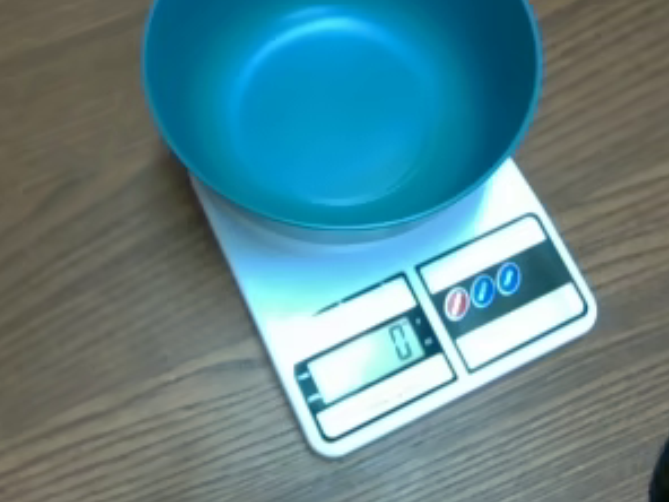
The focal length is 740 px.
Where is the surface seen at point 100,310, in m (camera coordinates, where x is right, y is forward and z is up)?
(-0.117, 0.367, -0.030)

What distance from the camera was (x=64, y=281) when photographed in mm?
371

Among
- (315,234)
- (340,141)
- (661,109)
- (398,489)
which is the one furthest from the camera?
(661,109)

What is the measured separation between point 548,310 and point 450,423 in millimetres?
71

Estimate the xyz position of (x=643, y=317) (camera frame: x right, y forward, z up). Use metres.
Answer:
(0.153, 0.373, -0.033)

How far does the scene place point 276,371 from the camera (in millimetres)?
359

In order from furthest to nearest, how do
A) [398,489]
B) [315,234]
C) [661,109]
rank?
1. [661,109]
2. [398,489]
3. [315,234]

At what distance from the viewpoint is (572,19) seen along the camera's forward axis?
0.433m

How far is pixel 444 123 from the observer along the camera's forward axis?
365mm

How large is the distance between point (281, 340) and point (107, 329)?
3.55 inches

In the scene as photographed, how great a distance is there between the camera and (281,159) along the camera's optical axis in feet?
1.182

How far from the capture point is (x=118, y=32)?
423 mm

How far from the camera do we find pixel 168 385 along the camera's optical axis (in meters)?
0.355

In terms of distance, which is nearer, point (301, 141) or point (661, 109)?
point (301, 141)

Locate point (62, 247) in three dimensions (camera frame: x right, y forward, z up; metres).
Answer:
(-0.141, 0.377, 0.002)

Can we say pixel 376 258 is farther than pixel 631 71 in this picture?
No

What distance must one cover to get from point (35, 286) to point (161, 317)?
0.068 meters

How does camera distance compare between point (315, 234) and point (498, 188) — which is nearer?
point (315, 234)

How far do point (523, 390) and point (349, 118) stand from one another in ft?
0.514

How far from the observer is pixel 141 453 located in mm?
345

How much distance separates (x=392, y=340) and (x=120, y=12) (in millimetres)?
254

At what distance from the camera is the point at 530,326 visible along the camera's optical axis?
1.161 ft

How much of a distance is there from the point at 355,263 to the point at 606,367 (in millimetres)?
132
